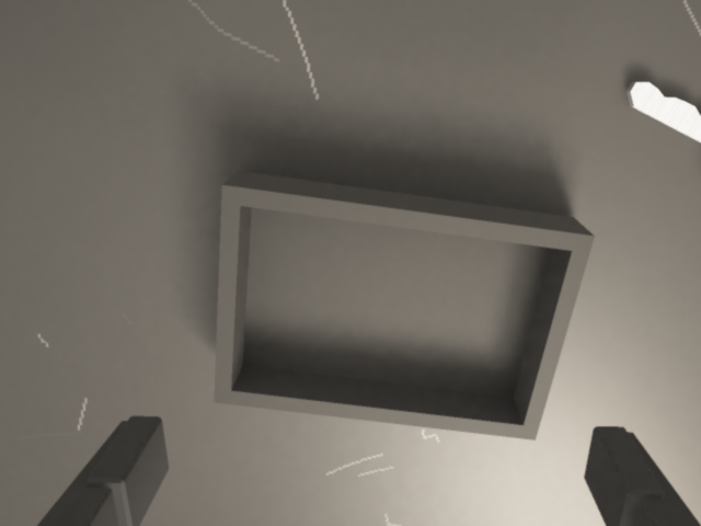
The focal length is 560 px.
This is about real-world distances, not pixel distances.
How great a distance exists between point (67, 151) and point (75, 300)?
0.147 ft

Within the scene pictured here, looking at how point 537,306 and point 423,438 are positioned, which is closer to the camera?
point 537,306

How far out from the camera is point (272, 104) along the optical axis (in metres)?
0.148

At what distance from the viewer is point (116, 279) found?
0.555ft

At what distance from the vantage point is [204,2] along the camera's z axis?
140mm

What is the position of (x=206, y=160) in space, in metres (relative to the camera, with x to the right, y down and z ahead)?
(-0.039, -0.028, 0.155)

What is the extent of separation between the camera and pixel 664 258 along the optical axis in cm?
15.7

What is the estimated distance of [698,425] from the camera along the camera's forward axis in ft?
0.578

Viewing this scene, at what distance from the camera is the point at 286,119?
149mm

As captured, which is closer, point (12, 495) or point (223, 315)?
point (223, 315)

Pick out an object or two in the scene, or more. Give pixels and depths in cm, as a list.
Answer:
- tray (392, 305): 16.4 cm

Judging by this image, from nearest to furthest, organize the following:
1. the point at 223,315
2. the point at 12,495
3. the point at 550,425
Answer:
the point at 223,315, the point at 550,425, the point at 12,495

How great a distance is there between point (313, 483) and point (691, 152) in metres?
0.156

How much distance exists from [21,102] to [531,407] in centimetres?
16.1

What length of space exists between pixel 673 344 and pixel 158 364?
0.524ft

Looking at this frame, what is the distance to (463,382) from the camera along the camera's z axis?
17.2 centimetres

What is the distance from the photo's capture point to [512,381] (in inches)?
6.72

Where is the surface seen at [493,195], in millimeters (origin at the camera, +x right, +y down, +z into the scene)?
(40, -19, 153)
